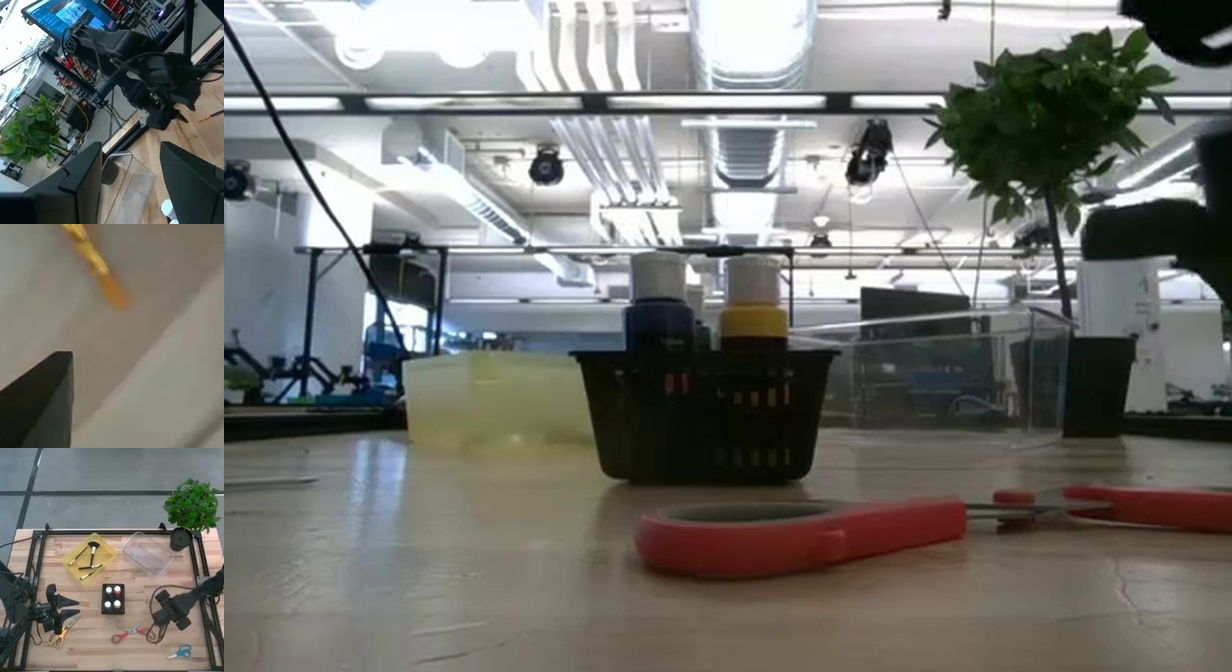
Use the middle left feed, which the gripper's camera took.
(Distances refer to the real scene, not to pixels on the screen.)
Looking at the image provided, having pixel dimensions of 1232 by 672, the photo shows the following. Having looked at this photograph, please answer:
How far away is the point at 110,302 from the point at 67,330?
0.051 feet

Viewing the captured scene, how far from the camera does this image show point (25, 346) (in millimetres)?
141

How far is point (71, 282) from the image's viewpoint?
0.427ft

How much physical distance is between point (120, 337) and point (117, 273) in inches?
0.84

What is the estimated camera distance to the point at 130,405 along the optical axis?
0.157m

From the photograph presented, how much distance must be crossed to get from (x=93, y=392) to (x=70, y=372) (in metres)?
0.056

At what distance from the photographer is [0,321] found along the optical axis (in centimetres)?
13.6

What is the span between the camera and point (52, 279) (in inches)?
5.09

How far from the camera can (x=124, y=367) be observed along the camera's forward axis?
148mm

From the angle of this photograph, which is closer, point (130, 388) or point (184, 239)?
point (184, 239)

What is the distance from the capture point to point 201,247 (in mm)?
127

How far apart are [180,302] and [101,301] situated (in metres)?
0.023

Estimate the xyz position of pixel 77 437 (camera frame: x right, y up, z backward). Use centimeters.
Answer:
(-1.2, -3.4, -16.4)

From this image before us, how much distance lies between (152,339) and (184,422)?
37 mm

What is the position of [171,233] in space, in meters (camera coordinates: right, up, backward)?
(0.016, 0.027, -0.124)

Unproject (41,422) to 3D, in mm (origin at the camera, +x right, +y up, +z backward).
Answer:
(-11, -14, -76)

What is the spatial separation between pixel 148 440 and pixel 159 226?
0.258 feet

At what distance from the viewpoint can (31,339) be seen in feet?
0.458

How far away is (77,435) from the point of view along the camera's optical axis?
16.3 centimetres
